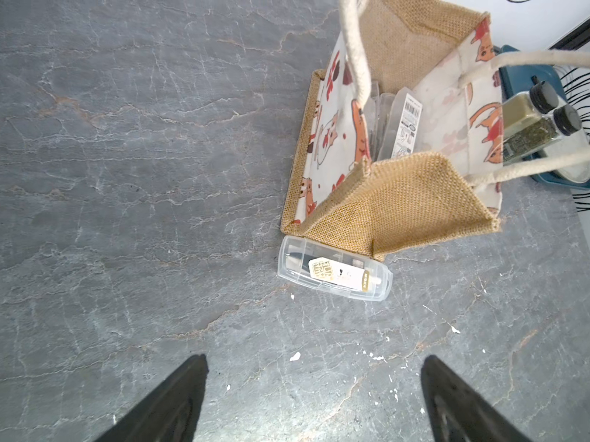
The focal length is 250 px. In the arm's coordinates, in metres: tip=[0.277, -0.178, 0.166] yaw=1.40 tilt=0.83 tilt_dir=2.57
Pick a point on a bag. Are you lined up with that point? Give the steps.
Bag: pixel (374, 209)
Going straight down, the gripper lands at: (249, 325)
Error right in the image ≈ 0.110 m
Error up in the image ≈ 0.105 m
Image right, in the arm's axes = (cos(yaw), sin(yaw)) = (cos(1.40), sin(1.40)) = (0.170, 0.985)
Image up, in the arm's axes = (-sin(yaw), cos(yaw)) = (-0.985, 0.170)
Move = error right × image right + error up × image up = 0.110 × (0.170, 0.985) + 0.105 × (-0.985, 0.170) = (-0.085, 0.126) m
Target = tip + move = (0.277, -0.178) + (-0.085, 0.126) = (0.192, -0.052) m
Length of the move = √((-0.085)² + 0.126²) = 0.152 m
Lined up (within 0.02 m)? 0.152 ≥ 0.02, so no
